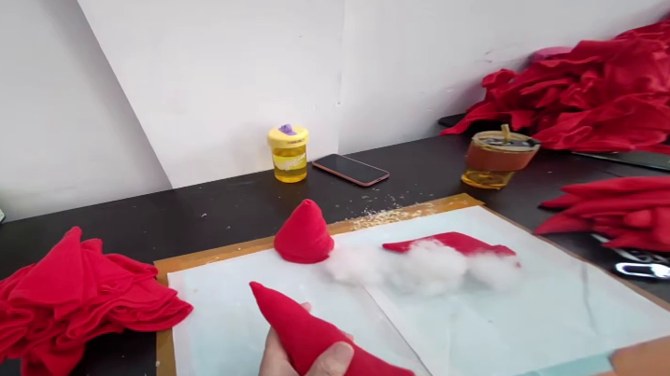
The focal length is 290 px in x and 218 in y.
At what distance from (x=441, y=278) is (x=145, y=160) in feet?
1.919

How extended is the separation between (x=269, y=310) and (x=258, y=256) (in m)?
0.186

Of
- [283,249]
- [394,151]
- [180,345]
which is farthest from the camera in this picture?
[394,151]

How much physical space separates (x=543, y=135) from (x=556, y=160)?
75 mm

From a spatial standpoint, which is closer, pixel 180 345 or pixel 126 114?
pixel 180 345

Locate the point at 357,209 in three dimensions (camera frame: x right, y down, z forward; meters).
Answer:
(0.036, 0.053, 0.581)

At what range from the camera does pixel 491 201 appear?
63.2cm

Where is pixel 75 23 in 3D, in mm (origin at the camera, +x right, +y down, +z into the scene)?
(-380, -337, 343)

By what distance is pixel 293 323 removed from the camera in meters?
0.267

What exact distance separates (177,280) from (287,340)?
23.1 centimetres

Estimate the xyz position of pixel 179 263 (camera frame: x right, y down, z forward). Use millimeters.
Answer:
(-244, 166, 427)

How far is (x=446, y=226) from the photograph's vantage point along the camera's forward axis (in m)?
0.548

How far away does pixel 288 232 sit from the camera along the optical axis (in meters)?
0.426

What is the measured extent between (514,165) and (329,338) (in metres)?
0.512

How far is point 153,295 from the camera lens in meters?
0.327

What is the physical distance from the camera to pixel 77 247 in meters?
0.302

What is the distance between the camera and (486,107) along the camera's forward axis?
0.876 meters

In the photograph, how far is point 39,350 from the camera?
241 mm

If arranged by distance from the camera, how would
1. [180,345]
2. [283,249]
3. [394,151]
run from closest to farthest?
[180,345], [283,249], [394,151]

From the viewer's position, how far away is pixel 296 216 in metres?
0.398

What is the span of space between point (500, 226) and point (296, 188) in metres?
0.343
